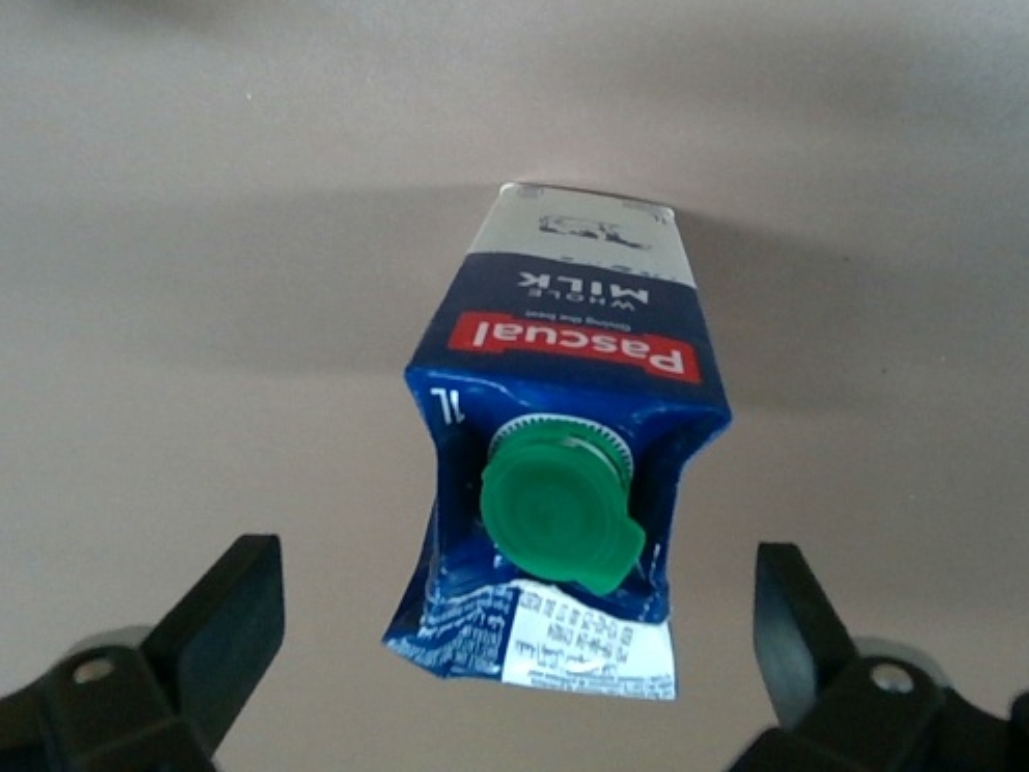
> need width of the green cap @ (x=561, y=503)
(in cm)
around 3.3 centimeters
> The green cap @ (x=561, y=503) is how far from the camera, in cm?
around 16.2 centimeters
